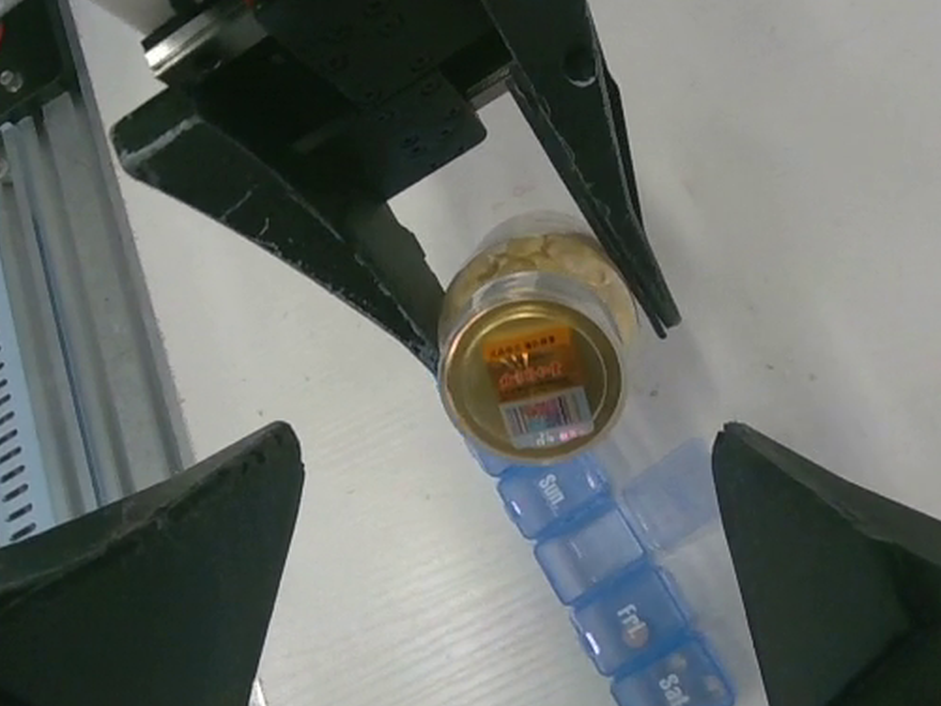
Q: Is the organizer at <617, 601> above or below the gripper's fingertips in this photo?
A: below
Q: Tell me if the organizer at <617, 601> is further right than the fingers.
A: yep
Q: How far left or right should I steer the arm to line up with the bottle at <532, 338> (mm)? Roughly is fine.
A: 5 right
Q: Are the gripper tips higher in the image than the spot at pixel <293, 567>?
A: yep
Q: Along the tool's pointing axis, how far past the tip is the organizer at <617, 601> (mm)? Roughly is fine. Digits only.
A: 20
